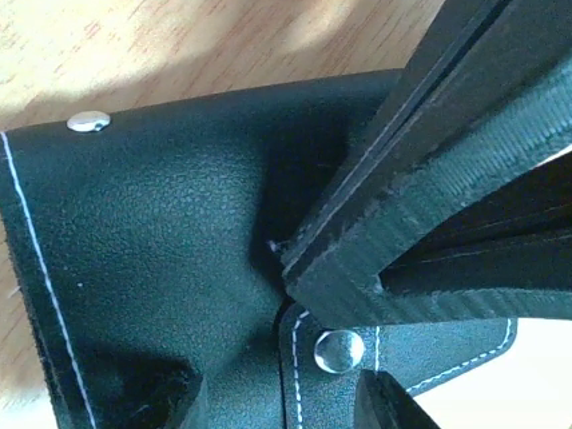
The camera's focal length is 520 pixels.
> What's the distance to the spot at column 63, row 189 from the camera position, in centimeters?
7.5 centimeters
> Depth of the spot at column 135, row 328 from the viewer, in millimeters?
86 millimeters
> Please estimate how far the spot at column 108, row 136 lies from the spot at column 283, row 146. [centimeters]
3.0 centimeters
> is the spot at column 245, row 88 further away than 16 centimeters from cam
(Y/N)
N
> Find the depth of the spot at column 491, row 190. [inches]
2.6 inches
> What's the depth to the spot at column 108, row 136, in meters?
0.079 meters
